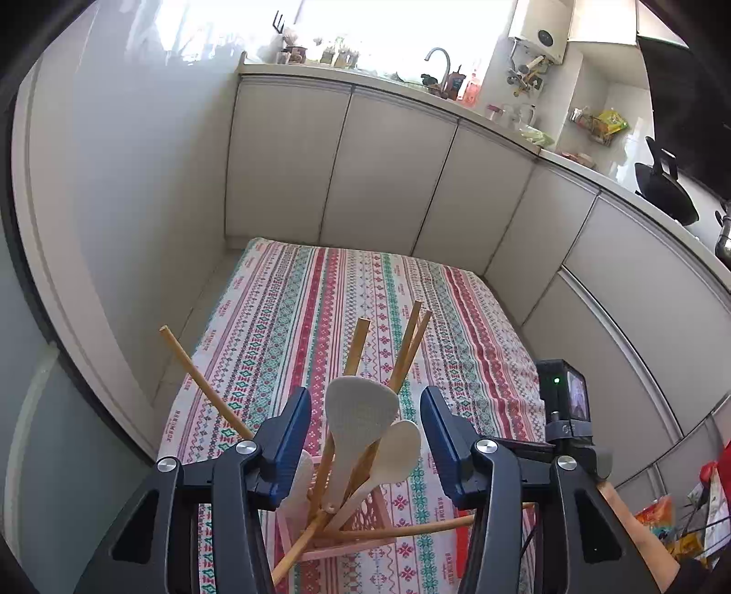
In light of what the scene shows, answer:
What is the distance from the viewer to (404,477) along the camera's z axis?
0.171 m

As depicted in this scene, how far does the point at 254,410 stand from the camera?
0.300 meters

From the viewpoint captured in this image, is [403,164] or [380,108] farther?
[403,164]

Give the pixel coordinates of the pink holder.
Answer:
(366, 517)

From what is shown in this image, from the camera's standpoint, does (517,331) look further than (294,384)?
Yes

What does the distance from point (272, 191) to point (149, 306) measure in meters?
0.641

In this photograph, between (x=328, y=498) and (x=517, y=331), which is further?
(x=517, y=331)

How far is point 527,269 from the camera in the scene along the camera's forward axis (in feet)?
3.299

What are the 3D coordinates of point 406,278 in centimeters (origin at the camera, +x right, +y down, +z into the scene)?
(8.7, -9.2, 61.3)

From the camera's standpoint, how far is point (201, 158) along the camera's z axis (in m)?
0.616

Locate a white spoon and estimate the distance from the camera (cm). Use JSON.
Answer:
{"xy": [395, 453], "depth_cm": 17.4}

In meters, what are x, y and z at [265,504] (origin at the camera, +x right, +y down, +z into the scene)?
(-0.029, 0.053, 0.065)

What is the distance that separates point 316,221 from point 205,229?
0.431 m

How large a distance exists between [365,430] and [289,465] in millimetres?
94

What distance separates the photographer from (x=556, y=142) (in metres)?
1.015

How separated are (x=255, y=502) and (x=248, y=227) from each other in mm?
1144

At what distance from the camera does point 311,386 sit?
35.5 centimetres

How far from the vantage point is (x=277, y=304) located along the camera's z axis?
1.479 ft

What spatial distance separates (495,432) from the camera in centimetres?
36.0

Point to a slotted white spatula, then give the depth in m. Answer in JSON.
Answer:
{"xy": [361, 411], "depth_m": 0.166}
